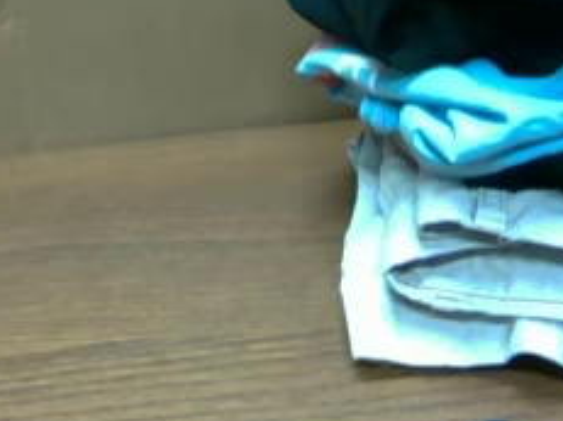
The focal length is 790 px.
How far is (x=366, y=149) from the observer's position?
0.483 metres

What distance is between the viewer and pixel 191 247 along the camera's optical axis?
491mm

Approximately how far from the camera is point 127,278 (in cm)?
46.2

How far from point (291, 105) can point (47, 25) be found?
200mm

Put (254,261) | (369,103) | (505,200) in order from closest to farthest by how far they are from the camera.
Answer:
1. (505,200)
2. (369,103)
3. (254,261)

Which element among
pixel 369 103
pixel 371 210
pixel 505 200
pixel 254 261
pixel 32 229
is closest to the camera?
pixel 505 200

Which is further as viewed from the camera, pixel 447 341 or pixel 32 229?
pixel 32 229

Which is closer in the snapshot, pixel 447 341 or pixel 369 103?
pixel 447 341

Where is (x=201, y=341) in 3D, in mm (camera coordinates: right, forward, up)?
(-42, 410, -67)

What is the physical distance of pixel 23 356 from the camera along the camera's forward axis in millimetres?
399

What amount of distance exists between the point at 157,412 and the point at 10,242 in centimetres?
19.4

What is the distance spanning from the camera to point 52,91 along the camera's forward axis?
1.970 feet

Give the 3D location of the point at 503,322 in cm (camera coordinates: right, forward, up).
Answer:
(9.1, 37.2, -4.7)

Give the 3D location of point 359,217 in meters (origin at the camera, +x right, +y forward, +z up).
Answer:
(0.039, 0.446, -0.003)

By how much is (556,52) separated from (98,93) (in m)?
0.360

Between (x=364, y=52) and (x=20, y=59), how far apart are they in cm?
29.8

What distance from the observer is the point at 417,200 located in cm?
37.5

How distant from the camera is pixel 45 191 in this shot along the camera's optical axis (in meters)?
0.562

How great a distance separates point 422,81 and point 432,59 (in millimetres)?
11

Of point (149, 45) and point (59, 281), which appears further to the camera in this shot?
point (149, 45)

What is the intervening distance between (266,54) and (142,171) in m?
0.131

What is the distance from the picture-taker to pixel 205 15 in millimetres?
587

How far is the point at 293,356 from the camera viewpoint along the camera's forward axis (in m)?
0.401
